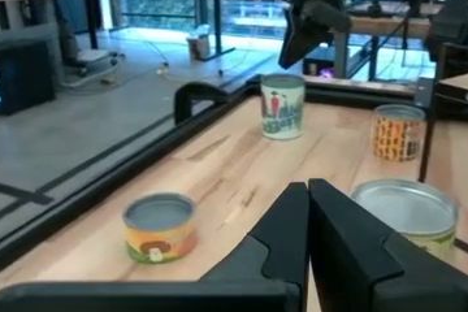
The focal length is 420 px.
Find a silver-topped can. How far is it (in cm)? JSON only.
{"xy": [406, 209], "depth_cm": 26.8}
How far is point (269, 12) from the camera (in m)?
4.428
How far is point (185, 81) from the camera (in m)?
3.638
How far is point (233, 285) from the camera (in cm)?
3.5
